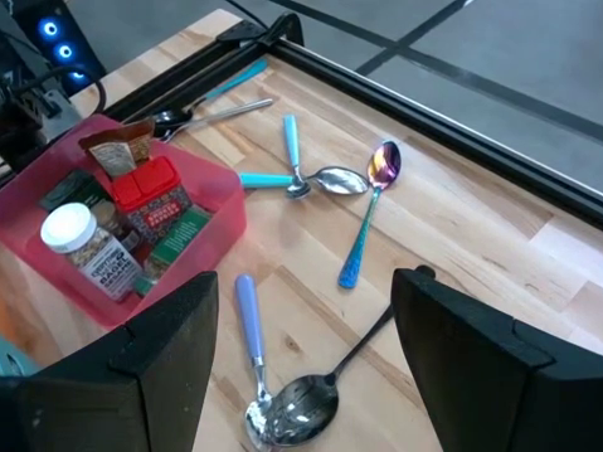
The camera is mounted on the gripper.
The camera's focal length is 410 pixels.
Query: Looking at this picture, how long is the white-lidded jar at pixel [73, 237]? Use a full sentence.
Result: The length of the white-lidded jar at pixel [73, 237] is about 10.5 cm.
Query: gripper aperture needed for the white-lidded jar at pixel [73, 237]? Use a full sentence.
Result: The true width of the white-lidded jar at pixel [73, 237] is 3.9 cm.
Query: I'd like the distance from the camera to the dark-handled spoon at pixel [300, 414]. Use a full sentence.
Result: From the lens, the dark-handled spoon at pixel [300, 414] is about 31.2 cm away.
Query: how far is the white-lidded jar at pixel [73, 237] from the dark-handled spoon at pixel [300, 414] in real life
Use a full sentence.
Result: The direct distance between the dark-handled spoon at pixel [300, 414] and the white-lidded jar at pixel [73, 237] works out to 23.1 cm.
Query: What's the distance from my viewpoint to the white-lidded jar at pixel [73, 237]? Use a full sentence.
Result: From the lens, the white-lidded jar at pixel [73, 237] is about 33.8 cm away.
